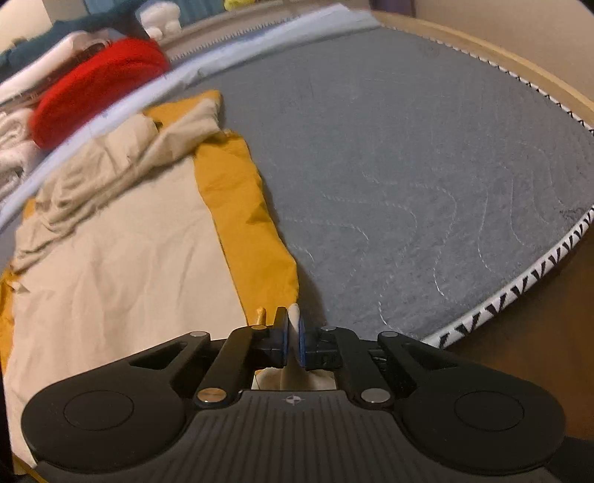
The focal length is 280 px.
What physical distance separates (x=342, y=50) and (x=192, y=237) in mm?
630

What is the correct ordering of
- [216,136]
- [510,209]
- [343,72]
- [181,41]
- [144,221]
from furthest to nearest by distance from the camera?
[181,41] → [343,72] → [216,136] → [144,221] → [510,209]

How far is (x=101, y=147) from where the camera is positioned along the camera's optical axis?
13.62 inches

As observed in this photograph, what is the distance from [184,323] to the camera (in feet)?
0.69

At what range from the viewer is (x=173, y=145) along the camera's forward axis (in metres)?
0.35

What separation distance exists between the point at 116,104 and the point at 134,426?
1.00 meters

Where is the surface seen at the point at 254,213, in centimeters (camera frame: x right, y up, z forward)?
(-3.7, 3.3, 24.2)

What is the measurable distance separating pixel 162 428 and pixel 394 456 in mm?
45

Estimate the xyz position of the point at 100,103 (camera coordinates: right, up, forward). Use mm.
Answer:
(-678, 508, 679)

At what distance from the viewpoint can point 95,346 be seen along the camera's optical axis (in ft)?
0.67

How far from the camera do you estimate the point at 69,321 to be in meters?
0.22

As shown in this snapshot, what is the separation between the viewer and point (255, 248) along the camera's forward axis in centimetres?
21.7

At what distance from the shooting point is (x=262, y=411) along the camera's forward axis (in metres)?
0.05

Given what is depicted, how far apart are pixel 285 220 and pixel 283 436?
22.9 centimetres

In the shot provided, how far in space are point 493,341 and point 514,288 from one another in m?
0.05

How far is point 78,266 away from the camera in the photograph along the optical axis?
281mm

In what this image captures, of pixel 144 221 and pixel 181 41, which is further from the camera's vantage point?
pixel 181 41

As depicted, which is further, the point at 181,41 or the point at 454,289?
the point at 181,41

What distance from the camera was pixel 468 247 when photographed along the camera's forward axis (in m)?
0.21

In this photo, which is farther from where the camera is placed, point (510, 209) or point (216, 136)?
point (216, 136)

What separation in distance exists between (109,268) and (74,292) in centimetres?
5.6

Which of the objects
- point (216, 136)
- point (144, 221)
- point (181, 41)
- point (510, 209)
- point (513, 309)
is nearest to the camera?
point (513, 309)

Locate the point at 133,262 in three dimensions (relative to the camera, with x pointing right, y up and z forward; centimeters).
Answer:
(-18.0, -1.4, 26.8)
